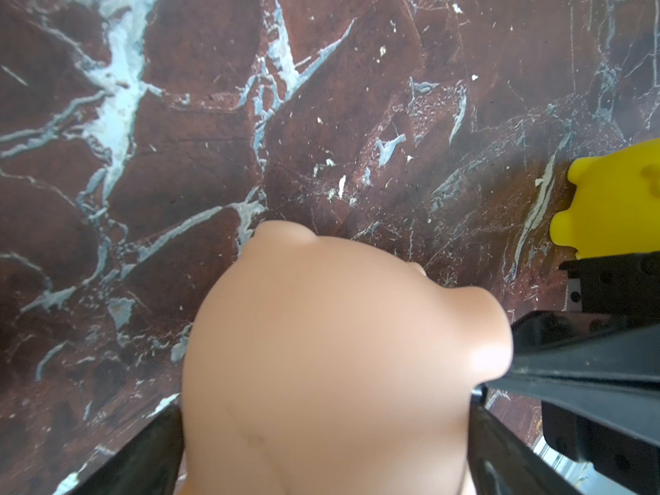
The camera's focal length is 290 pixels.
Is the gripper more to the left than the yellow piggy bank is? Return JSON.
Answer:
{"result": true}
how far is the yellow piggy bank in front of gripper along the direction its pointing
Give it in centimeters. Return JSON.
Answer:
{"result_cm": 11.7}
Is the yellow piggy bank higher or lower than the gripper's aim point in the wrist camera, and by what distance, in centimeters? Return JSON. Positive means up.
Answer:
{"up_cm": 3.5}
